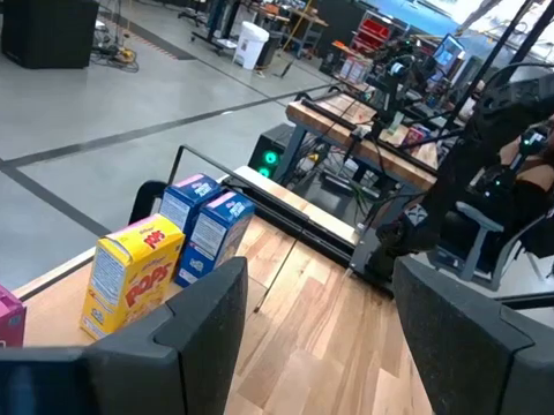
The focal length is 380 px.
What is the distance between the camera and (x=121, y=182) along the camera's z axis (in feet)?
7.14

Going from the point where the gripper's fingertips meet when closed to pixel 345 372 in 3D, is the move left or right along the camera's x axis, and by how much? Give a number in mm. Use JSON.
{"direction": "right", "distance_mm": 86}

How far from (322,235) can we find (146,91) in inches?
124.89

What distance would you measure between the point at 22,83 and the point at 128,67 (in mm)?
1315

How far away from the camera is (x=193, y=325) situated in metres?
0.07

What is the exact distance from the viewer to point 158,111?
3230 mm

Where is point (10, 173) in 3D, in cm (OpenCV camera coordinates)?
(-130.4, -16.6, 187.3)

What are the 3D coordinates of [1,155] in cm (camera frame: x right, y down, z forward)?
(-141.1, -26.9, 196.0)

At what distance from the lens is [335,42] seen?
513.2cm

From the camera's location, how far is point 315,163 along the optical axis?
271.4 centimetres

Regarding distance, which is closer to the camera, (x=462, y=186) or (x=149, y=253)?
(x=149, y=253)

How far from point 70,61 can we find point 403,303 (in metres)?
3.74

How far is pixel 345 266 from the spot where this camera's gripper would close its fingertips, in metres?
0.68

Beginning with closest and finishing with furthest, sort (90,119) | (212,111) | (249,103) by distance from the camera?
(90,119), (212,111), (249,103)

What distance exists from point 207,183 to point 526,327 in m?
0.43

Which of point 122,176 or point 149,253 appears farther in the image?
point 122,176

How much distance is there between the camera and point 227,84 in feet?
15.40

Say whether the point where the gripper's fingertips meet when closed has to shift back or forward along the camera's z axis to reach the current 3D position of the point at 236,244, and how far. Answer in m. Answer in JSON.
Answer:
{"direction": "forward", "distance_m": 0.387}

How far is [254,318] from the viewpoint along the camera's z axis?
1.827 ft

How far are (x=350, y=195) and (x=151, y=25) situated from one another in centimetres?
420.5

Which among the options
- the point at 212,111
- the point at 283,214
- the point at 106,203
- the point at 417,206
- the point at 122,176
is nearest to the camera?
the point at 417,206

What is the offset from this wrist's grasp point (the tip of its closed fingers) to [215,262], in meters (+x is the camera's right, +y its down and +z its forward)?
(-0.089, 0.046, 0.345)

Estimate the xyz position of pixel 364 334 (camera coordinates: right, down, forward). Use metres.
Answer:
(0.147, 0.214, 0.618)

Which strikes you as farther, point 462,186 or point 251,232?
point 251,232

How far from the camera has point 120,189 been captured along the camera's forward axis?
2119mm

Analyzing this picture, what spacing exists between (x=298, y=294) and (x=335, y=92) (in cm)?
198.6

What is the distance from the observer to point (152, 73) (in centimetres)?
392.8
